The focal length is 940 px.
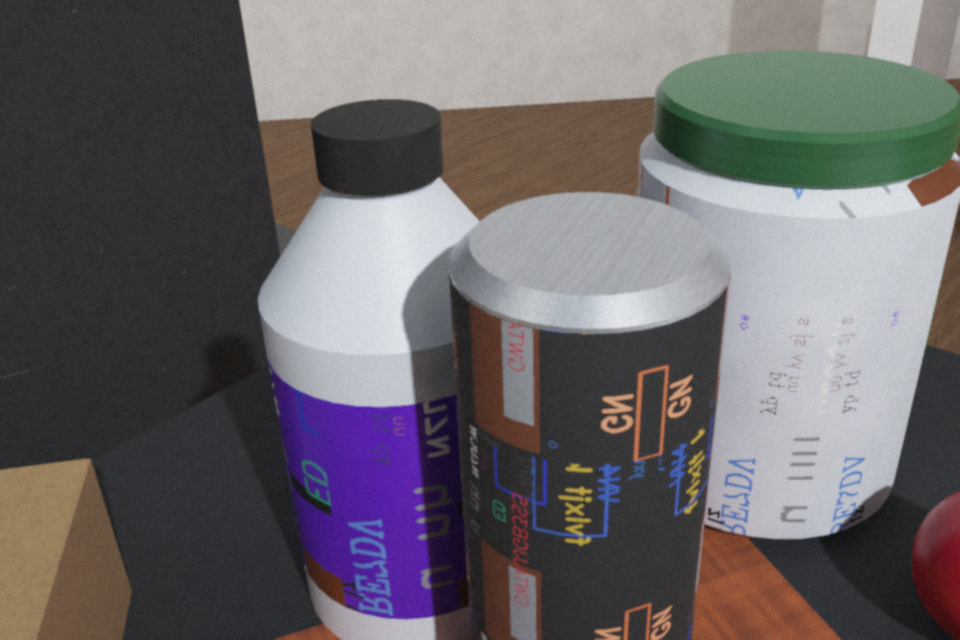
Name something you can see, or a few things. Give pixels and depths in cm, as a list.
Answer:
- jar (811, 267): 24.1 cm

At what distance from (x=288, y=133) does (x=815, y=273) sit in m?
3.40

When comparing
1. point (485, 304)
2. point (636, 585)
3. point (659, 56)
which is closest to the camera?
point (485, 304)

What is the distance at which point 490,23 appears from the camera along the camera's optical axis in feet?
11.51

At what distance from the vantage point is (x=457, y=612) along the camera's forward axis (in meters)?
0.26

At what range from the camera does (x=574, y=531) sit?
18.0 cm

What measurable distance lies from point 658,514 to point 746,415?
9.7 centimetres

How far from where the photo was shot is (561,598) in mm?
189

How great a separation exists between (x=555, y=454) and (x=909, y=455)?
0.21 metres

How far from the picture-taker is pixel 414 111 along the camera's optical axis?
22.2cm

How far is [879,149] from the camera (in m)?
0.23

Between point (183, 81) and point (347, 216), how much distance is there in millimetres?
444

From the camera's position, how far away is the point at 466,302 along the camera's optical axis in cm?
17.0

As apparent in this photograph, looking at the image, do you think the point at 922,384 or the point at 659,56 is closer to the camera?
the point at 922,384

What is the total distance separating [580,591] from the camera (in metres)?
0.19

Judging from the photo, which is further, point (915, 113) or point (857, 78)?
point (857, 78)

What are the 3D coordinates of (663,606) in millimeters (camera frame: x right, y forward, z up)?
(38, 196, -59)

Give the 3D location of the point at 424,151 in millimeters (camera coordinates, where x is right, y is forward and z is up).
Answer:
(-12, 212, 38)
